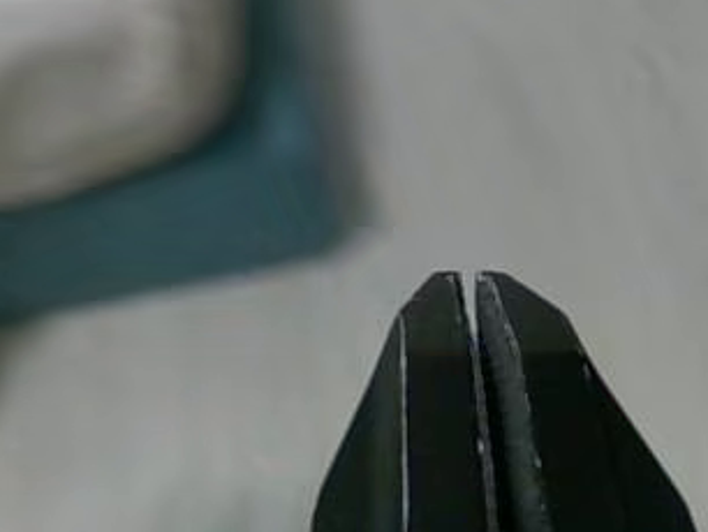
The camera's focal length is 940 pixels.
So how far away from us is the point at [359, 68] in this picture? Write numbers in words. Nine hundred six millimetres
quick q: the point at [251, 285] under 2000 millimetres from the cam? Yes
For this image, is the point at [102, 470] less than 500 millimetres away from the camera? No
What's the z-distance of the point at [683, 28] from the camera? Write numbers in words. Eight hundred eighty-three millimetres
